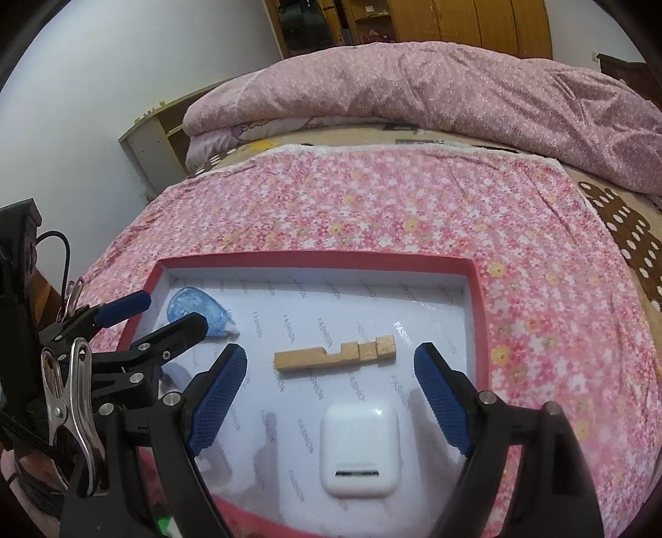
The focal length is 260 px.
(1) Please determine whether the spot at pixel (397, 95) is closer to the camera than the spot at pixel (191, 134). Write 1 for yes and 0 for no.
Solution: 1
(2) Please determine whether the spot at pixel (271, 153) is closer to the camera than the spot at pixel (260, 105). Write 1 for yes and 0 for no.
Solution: 1
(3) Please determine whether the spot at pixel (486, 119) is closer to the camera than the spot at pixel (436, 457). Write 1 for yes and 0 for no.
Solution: 0
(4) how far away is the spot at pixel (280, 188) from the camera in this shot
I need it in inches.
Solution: ~12.4 in
